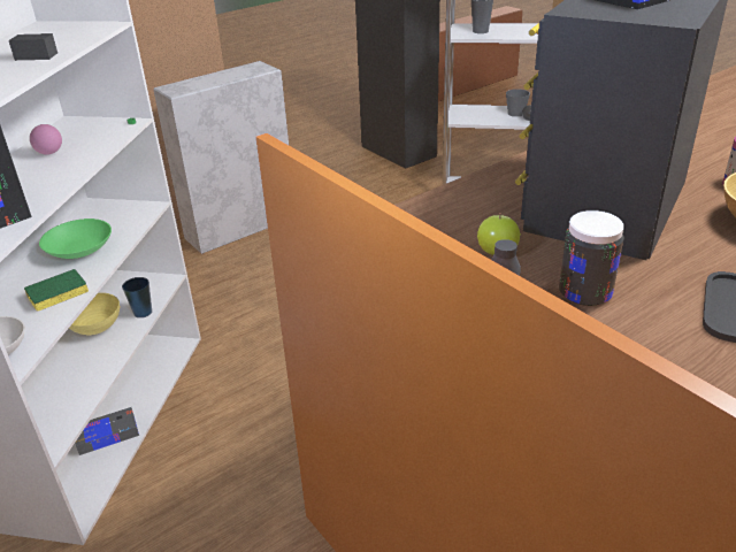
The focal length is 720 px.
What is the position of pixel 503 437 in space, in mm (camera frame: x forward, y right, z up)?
(861, 162, -194)

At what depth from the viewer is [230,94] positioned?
2356mm

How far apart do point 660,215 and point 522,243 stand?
0.218m

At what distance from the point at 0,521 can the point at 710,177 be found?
165.1 centimetres

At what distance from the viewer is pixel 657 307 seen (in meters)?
1.046

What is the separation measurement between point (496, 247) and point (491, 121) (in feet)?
5.806

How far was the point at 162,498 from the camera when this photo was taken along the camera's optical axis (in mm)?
1666

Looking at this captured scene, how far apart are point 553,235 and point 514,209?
115 millimetres

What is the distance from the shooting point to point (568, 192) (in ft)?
3.798

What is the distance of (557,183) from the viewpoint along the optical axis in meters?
1.160

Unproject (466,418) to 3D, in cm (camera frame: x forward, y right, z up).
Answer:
(91.1, 12.5, -18.1)

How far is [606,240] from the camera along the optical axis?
990 mm

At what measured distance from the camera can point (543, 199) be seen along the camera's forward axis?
3.894 ft

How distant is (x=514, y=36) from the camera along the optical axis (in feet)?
8.080

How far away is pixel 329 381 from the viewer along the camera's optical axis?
1.221 meters

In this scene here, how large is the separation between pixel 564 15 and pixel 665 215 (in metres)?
0.382

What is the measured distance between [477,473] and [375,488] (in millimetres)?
338

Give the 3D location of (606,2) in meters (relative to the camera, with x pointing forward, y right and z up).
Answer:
(1.078, 0.359, 0.411)
